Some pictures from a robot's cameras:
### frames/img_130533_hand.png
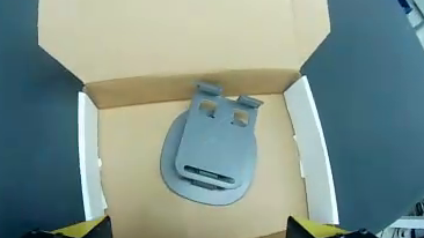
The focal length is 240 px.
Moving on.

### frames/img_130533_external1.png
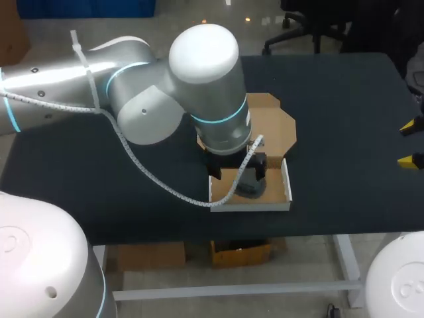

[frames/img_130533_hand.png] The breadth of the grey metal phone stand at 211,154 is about 8.2 cm.
